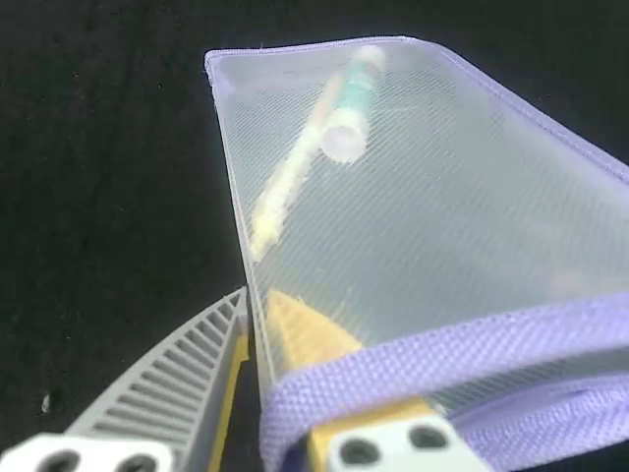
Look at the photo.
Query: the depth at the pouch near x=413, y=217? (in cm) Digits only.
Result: 21.9
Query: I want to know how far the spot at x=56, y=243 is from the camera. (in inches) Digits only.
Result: 9.1
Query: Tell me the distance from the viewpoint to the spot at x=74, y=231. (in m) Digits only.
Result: 0.232
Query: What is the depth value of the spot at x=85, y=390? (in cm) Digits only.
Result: 22.8
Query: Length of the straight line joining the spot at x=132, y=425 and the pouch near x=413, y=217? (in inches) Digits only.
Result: 6.6
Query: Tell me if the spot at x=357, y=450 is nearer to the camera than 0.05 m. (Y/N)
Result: N
